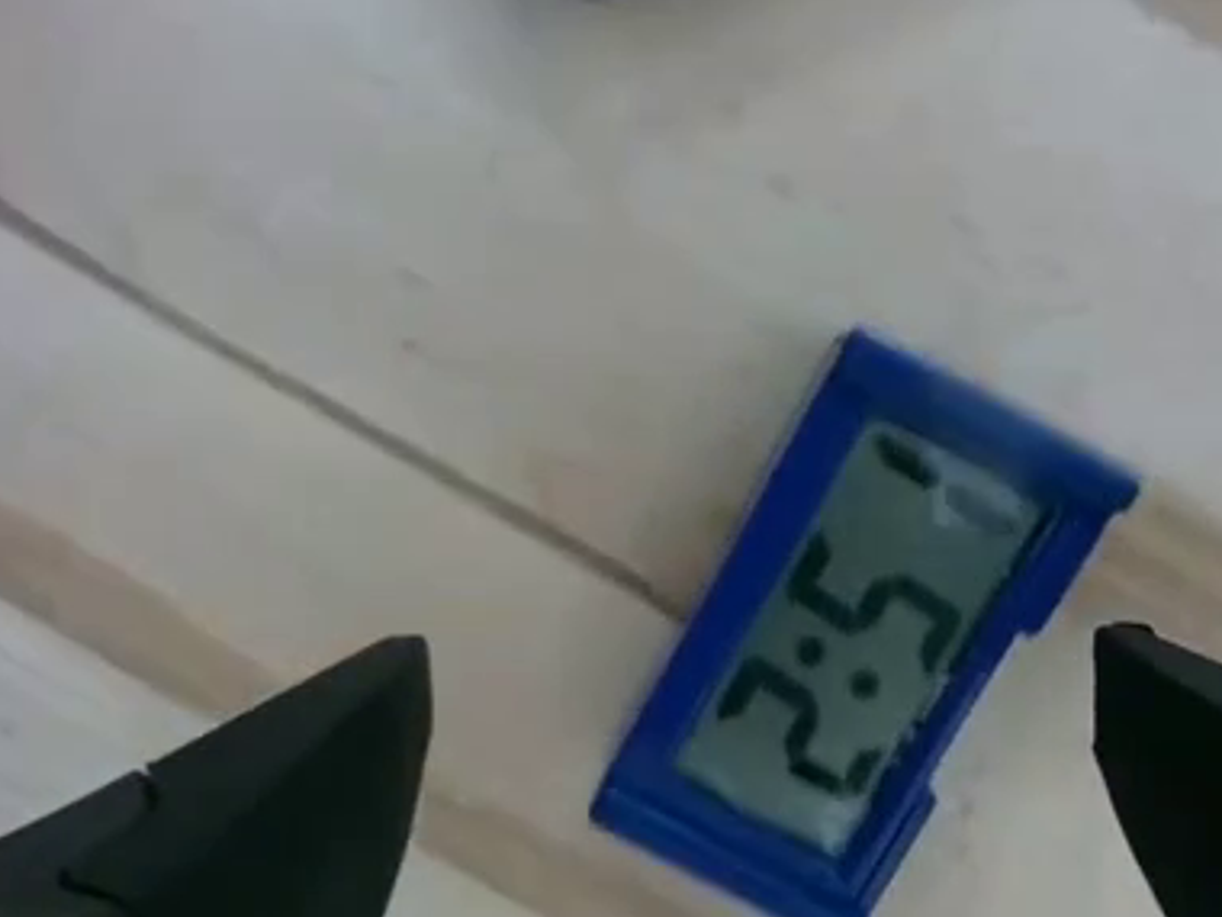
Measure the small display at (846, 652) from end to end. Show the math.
True size: about 4.8 cm
Opposite edges: (751, 812), (961, 461)
Size in pixels = sqrt((961 - 751)^2 + (812 - 461)^2) = 409 px
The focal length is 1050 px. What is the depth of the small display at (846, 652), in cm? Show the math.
Distance = focal length * true size / size in pixels = 1050 * 4.8 / 409 = 12.3 cm
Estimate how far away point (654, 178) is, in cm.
12.2
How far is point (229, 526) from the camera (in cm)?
13.3
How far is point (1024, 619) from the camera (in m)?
0.120
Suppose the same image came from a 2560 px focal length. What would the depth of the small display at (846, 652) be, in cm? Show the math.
Distance = focal length * true size / size in pixels = 2560 * 4.8 / 409 = 30.0 cm
